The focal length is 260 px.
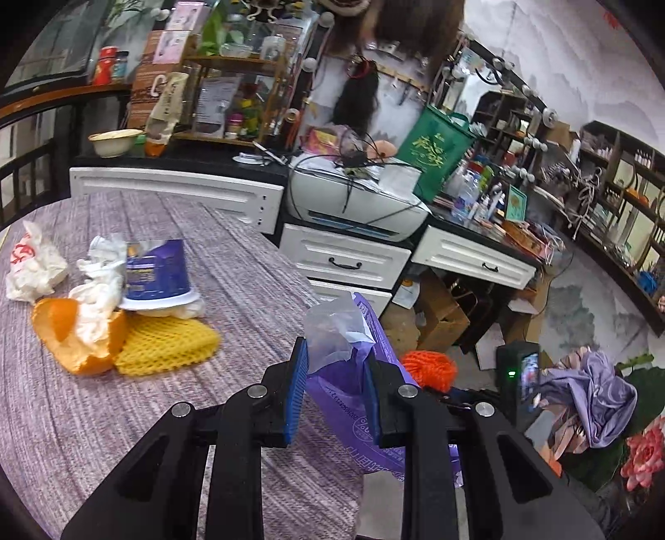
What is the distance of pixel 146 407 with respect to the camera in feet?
0.50

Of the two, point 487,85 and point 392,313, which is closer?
point 392,313

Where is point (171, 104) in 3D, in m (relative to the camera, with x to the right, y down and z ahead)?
(-0.450, -0.488, 0.477)

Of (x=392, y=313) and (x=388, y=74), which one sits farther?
(x=392, y=313)

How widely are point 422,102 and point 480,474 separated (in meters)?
1.22

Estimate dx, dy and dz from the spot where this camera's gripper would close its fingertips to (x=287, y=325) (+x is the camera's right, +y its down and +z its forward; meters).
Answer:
(-0.052, 0.018, 0.156)

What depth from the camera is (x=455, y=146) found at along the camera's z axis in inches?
27.76

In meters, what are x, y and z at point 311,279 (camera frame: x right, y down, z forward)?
(-0.073, 0.002, 0.858)

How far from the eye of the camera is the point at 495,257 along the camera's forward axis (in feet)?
3.04

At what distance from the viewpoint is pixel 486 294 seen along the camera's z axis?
127.3 cm

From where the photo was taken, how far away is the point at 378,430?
6.6cm

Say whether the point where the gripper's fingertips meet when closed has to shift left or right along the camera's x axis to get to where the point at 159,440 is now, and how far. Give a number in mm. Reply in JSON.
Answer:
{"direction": "left", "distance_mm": 50}

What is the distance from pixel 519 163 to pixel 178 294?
1.69 metres

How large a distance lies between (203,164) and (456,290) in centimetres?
135.9

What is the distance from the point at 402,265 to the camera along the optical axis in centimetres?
87.4

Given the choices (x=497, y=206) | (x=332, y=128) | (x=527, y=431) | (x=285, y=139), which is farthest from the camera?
(x=497, y=206)

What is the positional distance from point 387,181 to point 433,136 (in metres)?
0.28

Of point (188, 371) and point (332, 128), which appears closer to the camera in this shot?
point (188, 371)

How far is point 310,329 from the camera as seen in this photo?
12.3cm

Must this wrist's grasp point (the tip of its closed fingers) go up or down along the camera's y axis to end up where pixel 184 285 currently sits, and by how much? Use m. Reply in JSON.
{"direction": "up", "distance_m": 0.028}

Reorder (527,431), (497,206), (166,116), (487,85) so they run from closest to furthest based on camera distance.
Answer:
(527,431), (166,116), (497,206), (487,85)

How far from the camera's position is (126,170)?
512 millimetres

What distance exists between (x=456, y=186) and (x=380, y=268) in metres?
0.57

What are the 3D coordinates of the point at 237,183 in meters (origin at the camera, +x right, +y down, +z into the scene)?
(-0.257, -0.256, 0.615)

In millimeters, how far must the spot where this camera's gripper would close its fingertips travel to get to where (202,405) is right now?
142

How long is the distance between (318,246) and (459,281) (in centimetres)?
97.8

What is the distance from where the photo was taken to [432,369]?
0.32m
